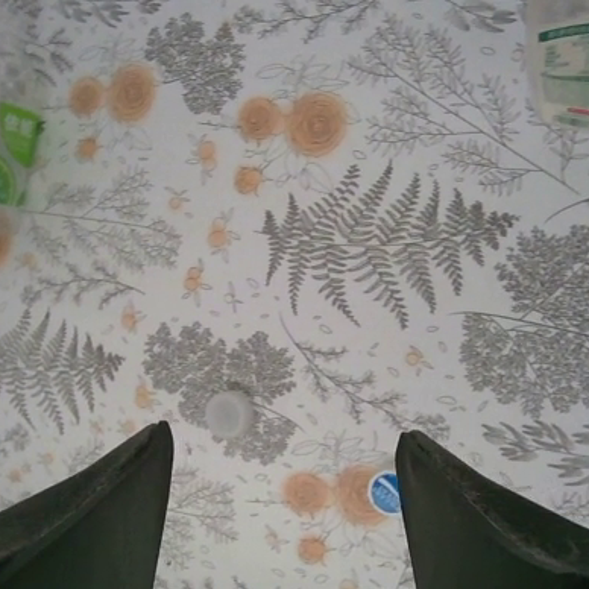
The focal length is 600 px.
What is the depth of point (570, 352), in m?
0.330
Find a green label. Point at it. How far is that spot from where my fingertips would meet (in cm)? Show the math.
Where the fingertips would meet: pixel (282, 439), depth ≈ 14.9 cm
Green label: pixel (18, 122), depth ≈ 43.8 cm
Forward = object depth - fingertip depth = 43.8 - 14.9 = 28.9 cm
Right of the fingertips ≈ -19.8 cm
Down from the fingertips ≈ -19.6 cm
Total distance = √(forward² + right² + down²) = √(28.9² + (-19.8)² + (-19.6)²) = 40.1 cm
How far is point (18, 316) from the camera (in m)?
0.487
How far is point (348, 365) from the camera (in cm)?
38.0
